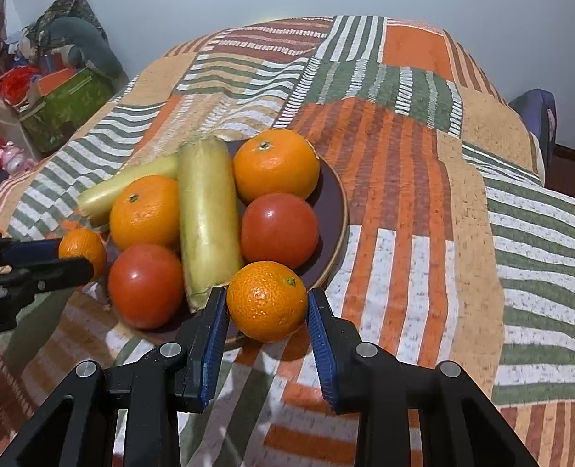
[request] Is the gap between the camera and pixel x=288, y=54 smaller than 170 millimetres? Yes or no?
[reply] no
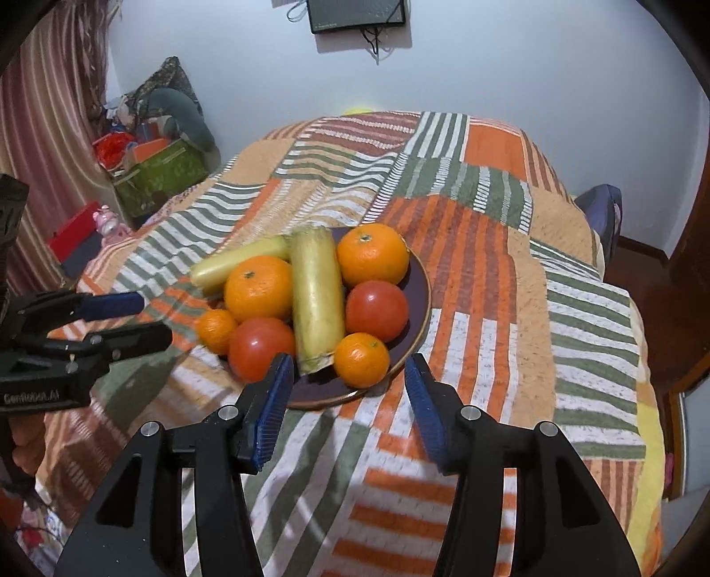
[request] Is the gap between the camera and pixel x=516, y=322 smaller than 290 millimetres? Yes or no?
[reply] yes
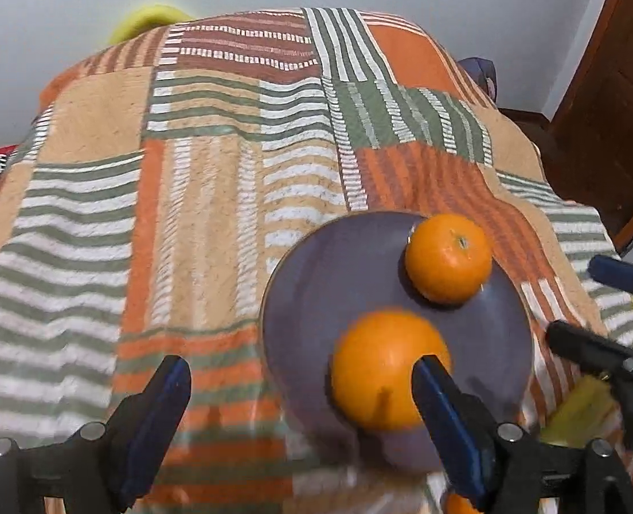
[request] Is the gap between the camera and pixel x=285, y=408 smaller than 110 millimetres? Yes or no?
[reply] no
